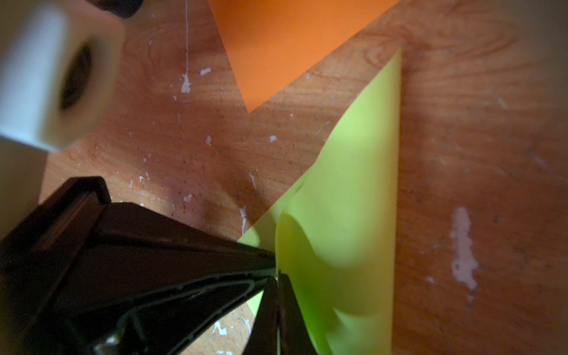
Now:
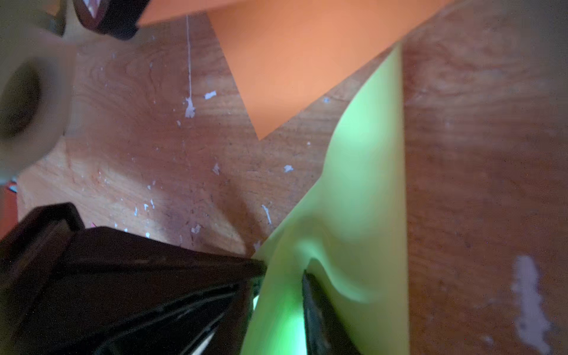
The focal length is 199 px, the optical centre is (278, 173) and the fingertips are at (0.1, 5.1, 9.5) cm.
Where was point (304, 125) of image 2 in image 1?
[288, 99]
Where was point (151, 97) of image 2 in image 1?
[149, 73]
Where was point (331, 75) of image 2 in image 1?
[313, 53]
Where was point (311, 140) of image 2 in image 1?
[294, 112]
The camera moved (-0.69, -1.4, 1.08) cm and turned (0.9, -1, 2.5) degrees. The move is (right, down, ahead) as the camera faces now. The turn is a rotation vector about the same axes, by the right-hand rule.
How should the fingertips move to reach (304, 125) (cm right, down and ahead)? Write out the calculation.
Match in image 1: (288, 99)
Lens distortion: small
Corrected for the turn = (288, 99) rotated by (-0.9, 1, -2.5) degrees = (288, 102)
Disparity in y = 102 - 125 = -23 px
Pixels from centre = 102 - 173 = -71 px
Depth = (focal length * move down - pixels from centre * move ahead) / disparity = (199 * (-1.4) - (-71) * 1.08) / (-23) = (-278.6 - (-76.68)) / (-23) = -201.92 / (-23) = 8.8 cm
Right of the camera = (x - centre x) * depth / focal length = (304 - 278) * 8.8 / 199 = 1.1 cm
Down from the camera = (y - centre y) * depth / focal length = (125 - 173) * 8.8 / 199 = -2.1 cm
Offset = (right, down, depth) - fingertips = (1.1, -2.1, 8.8) - (0.1, 5.1, 9.5) = (1.0, -7.2, -0.7) cm
Between the fingers? no
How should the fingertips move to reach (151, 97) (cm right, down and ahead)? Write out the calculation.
Match in image 1: (149, 73)
Lens distortion: small, but non-square pixels can throw off triangulation
Depth ~ 15.9 cm
Right of the camera ~ -10.2 cm
Down from the camera ~ -5.7 cm
Offset = (right, down, depth) - fingertips = (-10.2, -5.7, 15.9) - (0.1, 5.1, 9.5) = (-10.3, -10.8, 6.4) cm
Between the fingers? no
